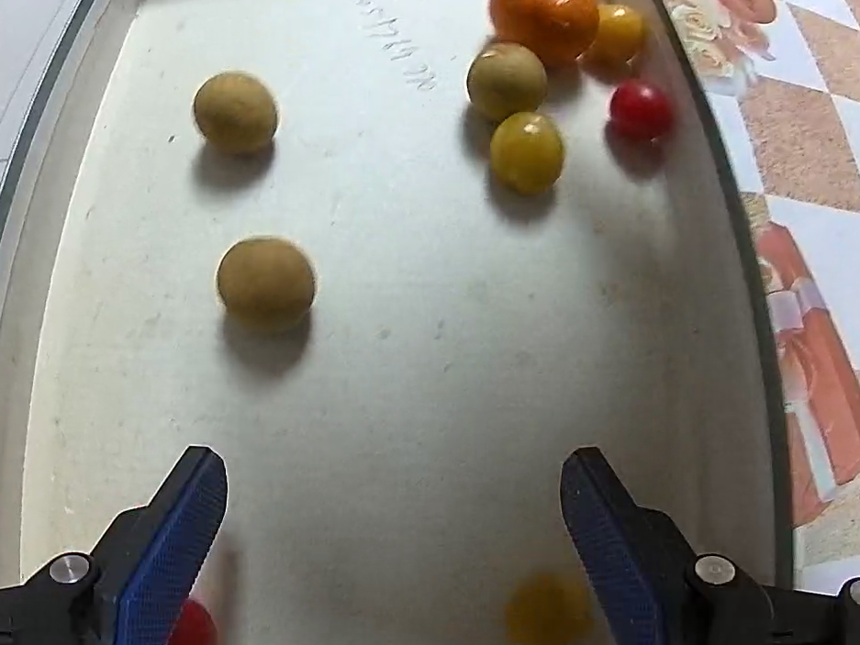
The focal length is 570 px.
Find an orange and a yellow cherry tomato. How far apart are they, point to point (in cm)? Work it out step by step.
Orange: pixel (542, 4), depth: about 16.2 cm
Yellow cherry tomato: pixel (527, 152), depth: about 15.5 cm
Offset across the image: about 5.6 cm
Depth offset = 16.2 - 15.5 = 0.7 cm
Straight-line distance = sqrt(offset across the image^2 + depth offset^2) = sqrt(5.6^2 + 0.7^2) = 5.6 cm
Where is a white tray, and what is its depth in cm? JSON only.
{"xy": [486, 330], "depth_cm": 15.4}
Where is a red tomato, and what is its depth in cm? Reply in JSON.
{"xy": [640, 107], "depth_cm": 16.7}
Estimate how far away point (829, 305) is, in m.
0.161
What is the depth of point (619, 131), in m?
0.180
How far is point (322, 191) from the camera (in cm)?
16.8
